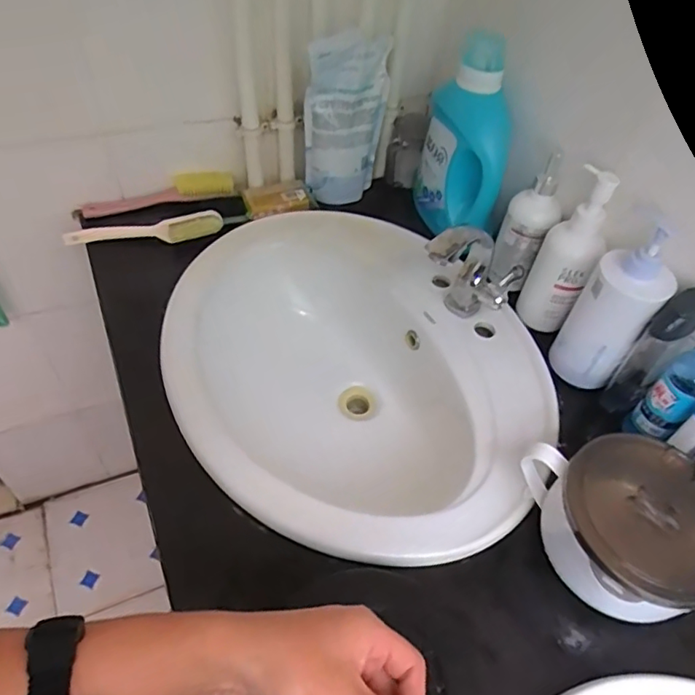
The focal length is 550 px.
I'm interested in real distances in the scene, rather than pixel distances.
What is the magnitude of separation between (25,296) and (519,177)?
2.632ft

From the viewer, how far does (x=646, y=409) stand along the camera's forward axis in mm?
611

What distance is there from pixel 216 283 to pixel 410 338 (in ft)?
0.90

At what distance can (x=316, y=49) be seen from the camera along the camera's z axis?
688 millimetres

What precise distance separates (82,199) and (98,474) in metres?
0.77

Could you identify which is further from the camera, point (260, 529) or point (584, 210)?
point (584, 210)

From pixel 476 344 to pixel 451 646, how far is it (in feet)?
1.21

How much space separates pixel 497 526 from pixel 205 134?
0.67 m

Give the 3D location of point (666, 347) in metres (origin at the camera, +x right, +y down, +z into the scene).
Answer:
(0.341, 0.000, 0.591)

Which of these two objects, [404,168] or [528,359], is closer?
[528,359]

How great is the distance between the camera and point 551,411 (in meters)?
0.64

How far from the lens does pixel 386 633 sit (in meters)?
0.34

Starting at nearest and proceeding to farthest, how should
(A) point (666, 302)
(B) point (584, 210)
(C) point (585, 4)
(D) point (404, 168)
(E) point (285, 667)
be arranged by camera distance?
(E) point (285, 667), (A) point (666, 302), (B) point (584, 210), (D) point (404, 168), (C) point (585, 4)

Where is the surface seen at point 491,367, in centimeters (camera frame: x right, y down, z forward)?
(18.2, 2.5, 70.2)

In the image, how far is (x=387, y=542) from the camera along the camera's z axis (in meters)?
0.54

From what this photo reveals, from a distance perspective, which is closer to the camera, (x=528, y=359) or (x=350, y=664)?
(x=350, y=664)

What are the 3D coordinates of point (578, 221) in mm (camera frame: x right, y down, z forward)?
(269, -148, 648)

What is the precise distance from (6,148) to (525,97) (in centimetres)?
69.3

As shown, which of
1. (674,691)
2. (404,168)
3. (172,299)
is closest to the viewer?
(674,691)

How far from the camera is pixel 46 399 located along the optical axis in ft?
3.59

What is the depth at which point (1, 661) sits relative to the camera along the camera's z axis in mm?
287

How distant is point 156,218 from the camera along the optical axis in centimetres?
82.9

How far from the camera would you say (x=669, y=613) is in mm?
491
